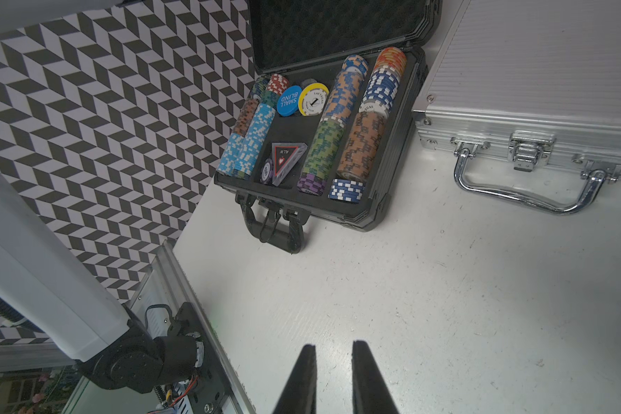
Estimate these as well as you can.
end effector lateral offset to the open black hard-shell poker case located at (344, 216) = right: 3 cm
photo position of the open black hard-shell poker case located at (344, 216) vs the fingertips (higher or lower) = higher
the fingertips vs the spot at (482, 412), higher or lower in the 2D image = higher
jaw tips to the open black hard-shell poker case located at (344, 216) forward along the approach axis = 16 cm
